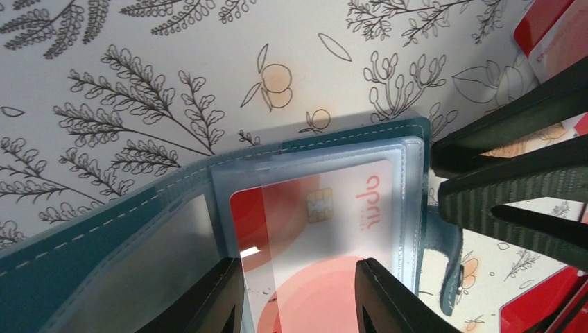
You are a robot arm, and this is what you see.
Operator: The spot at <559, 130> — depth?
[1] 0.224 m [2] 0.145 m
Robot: 2
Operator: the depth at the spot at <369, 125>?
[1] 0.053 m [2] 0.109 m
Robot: 2
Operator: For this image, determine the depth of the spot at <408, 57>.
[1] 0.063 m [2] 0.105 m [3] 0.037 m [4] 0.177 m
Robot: 2
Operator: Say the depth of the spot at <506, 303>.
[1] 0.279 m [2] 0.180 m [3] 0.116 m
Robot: 2
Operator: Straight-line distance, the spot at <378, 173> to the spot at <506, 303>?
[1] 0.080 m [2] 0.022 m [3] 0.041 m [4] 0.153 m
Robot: 4
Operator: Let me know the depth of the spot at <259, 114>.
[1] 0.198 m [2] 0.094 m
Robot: 2
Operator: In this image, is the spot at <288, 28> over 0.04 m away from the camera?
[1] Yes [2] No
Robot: 1
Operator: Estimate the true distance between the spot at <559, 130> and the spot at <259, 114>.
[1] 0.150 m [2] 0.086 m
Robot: 1
